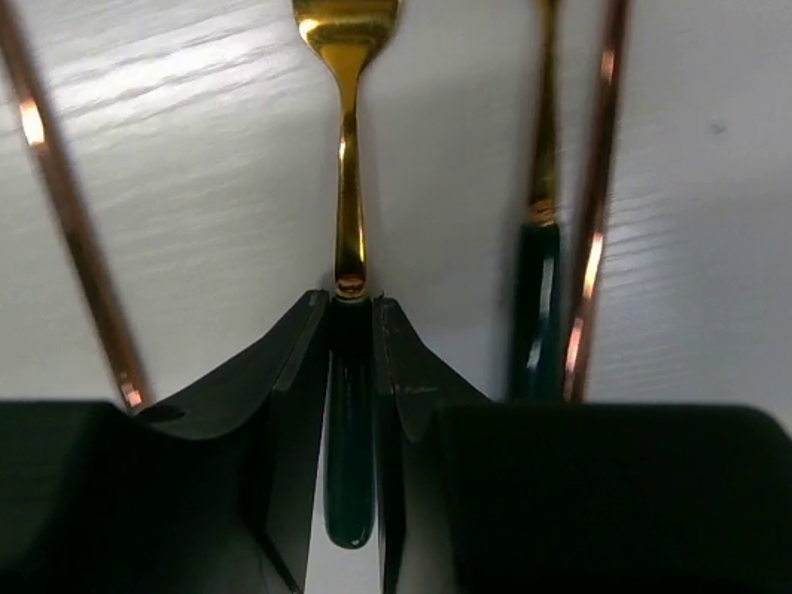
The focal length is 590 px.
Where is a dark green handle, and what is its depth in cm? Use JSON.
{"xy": [535, 341], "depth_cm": 15.3}
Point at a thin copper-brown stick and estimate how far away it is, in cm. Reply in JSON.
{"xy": [40, 131], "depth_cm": 13.6}
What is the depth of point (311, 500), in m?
0.12
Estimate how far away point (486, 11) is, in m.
0.13
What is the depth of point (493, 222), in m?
0.15
